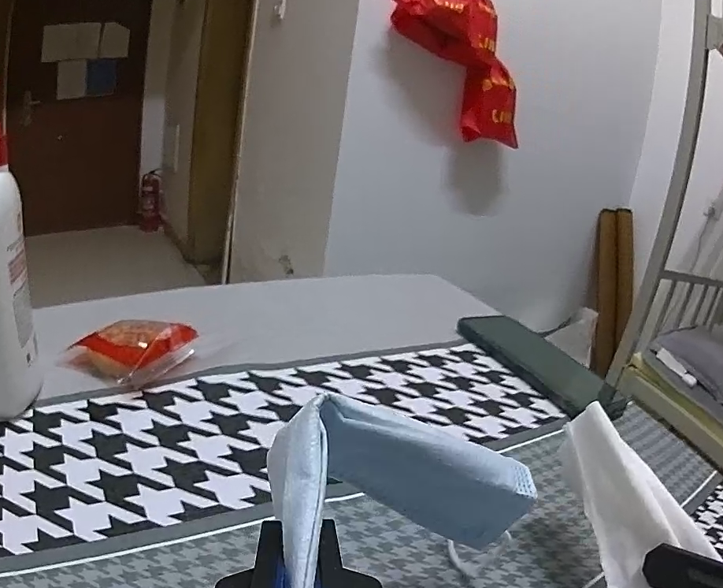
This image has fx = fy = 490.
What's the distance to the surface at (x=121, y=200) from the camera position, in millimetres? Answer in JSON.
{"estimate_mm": 3389}
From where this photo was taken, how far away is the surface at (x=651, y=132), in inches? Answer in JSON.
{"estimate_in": 78.4}
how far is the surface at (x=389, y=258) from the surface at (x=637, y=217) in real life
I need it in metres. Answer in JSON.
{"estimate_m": 1.447}
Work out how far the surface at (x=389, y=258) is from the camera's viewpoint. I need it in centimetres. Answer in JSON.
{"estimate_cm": 151.7}
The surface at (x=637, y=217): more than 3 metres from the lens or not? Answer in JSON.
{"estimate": false}
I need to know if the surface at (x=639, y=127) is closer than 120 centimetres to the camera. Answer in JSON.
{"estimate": false}
